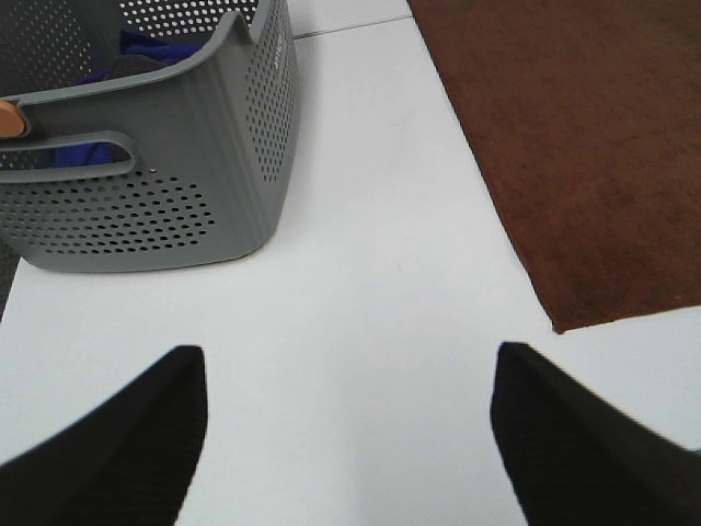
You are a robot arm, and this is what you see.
In terms of distance to the camera, between point [542, 449] and the grey basket located at [165, 164] the larger belongs to the grey basket located at [165, 164].
In camera coordinates, point [342, 320] has a depth of 41.8 centimetres.
From the viewpoint of this photo, point [134, 442] is 8.3 centimetres away.
The vector from the grey basket located at [165, 164] to point [134, 442] has a length of 31.6 centimetres.
